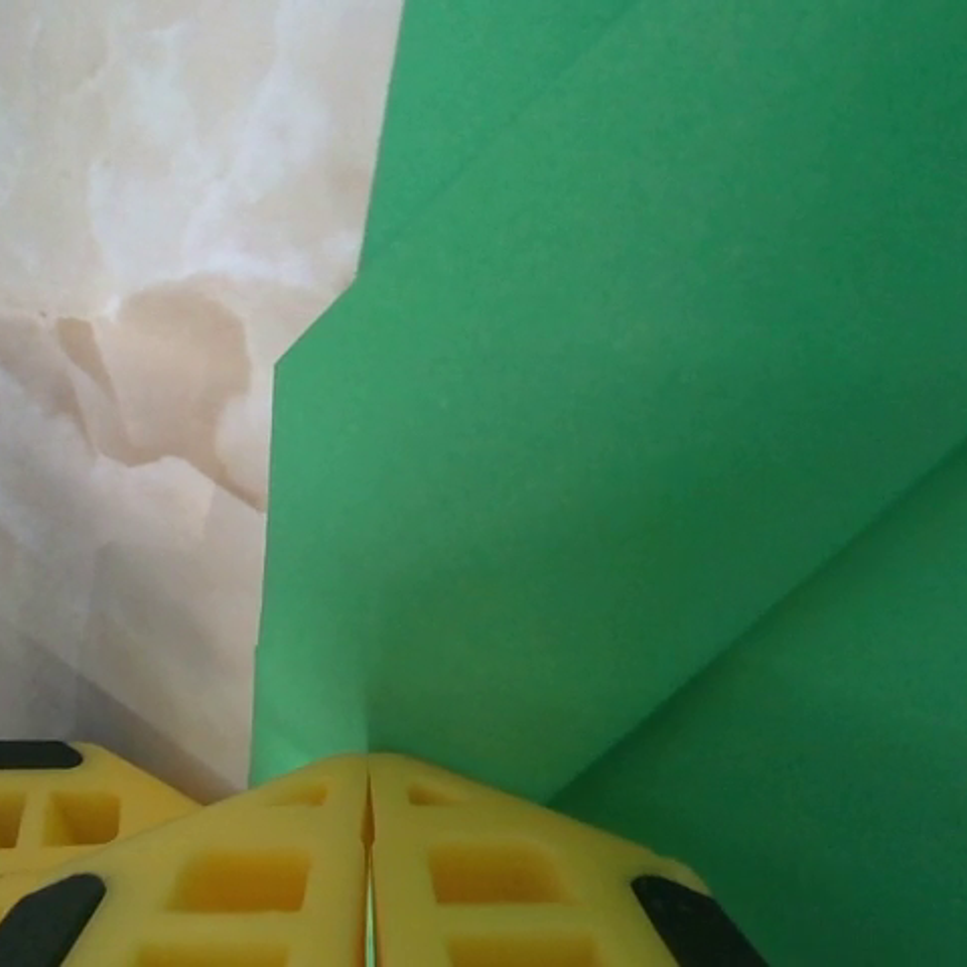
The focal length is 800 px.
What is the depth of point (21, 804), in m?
0.115
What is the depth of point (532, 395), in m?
0.074
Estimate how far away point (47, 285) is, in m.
0.118
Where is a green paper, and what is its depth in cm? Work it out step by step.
Pixel: (698, 313)
Edge pixels: (449, 182), (799, 582)
Apparent size = √((799 - 449)² + (582 - 182)²) = 532 px
Actual size ≈ 4.7 cm
Distance from the camera = focal length · actual size / apparent size = 800 · 4.7 / 532 = 7.1 cm
